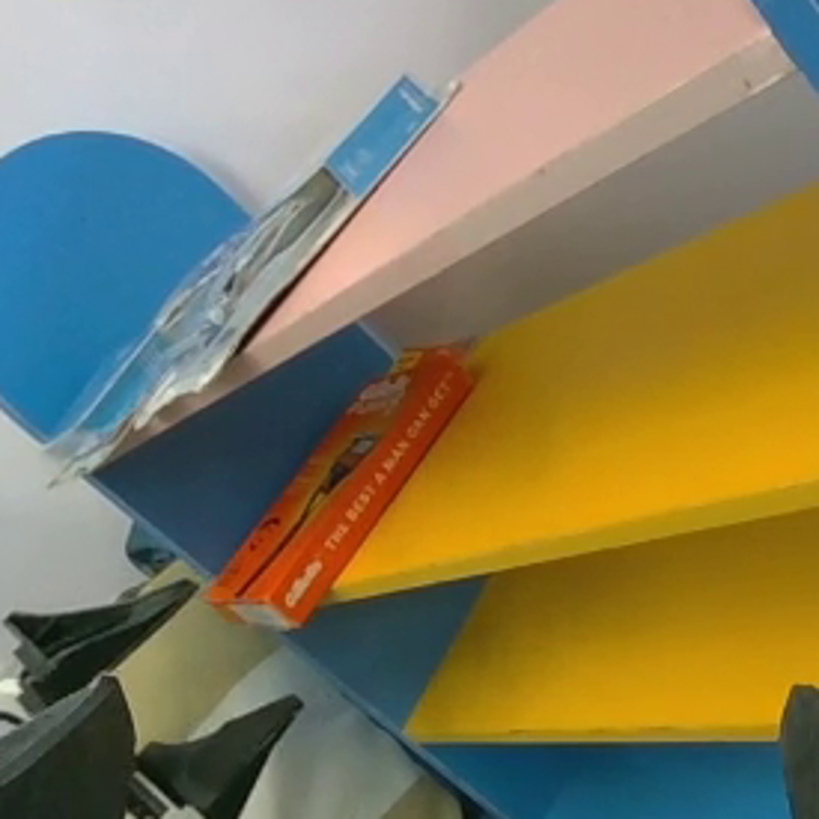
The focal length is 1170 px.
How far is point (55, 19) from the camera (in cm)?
68.4
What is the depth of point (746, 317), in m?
0.476
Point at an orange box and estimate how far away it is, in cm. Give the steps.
Position in the image: (311, 534)
Edge pixels: (245, 620), (454, 349)
Span in pixels = √((454 - 245)² + (620 - 349)²) = 342 px
True span ≈ 19.6 cm
Depth = focal length × true span / span in pixels = 1170 × 19.6 / 342 = 67.1 cm
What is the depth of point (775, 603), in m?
0.564
